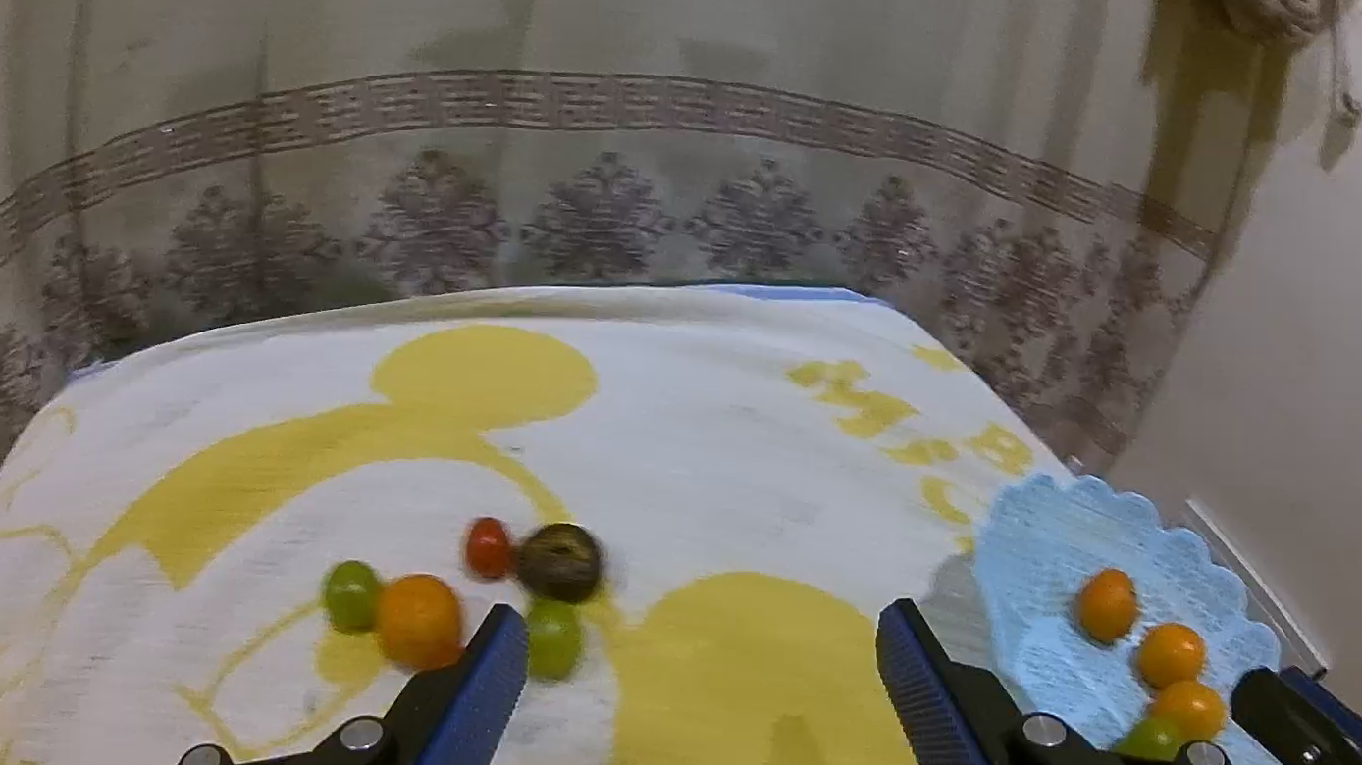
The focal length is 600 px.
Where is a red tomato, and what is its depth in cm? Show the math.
Pixel: (488, 547)
Endpoints: (488, 517), (488, 580)
Apparent size = 580 - 517 = 63 px
Real size ~ 2.9 cm
Depth = focal length * real size / apparent size = 600 * 2.9 / 63 = 27.6 cm
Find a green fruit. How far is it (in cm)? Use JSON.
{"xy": [351, 591], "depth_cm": 22.0}
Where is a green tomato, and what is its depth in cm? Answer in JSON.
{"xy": [1152, 738], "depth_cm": 18.6}
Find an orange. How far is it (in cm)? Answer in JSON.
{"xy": [416, 609], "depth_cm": 21.3}
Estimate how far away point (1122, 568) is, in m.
0.286
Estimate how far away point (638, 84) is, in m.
0.435
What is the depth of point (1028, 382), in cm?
67.9
